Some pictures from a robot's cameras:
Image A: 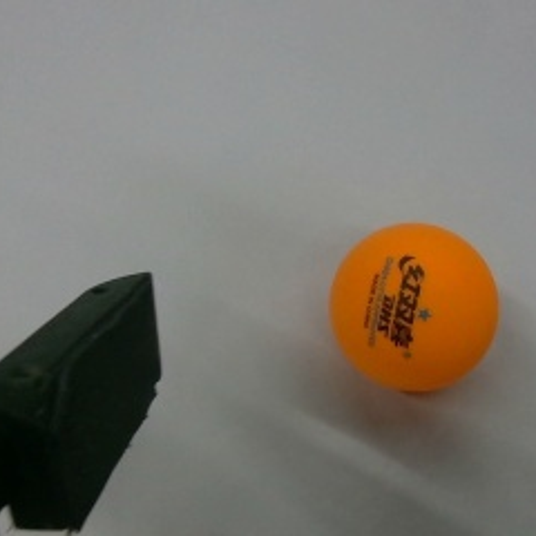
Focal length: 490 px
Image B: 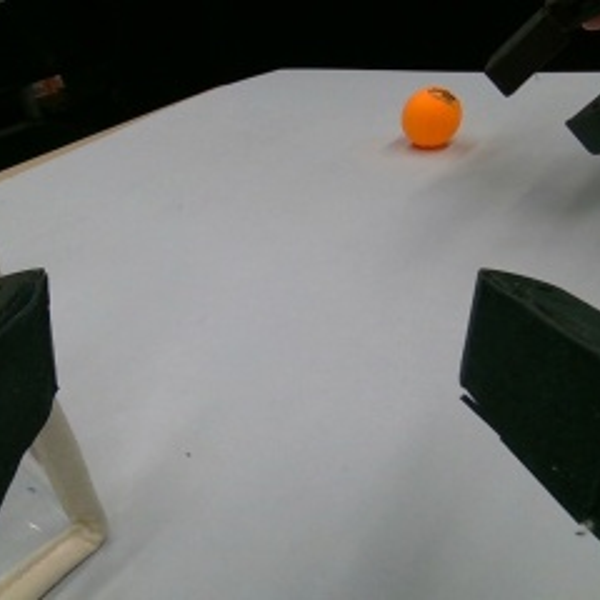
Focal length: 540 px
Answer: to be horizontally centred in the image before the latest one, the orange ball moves left.
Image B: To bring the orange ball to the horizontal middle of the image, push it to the left.
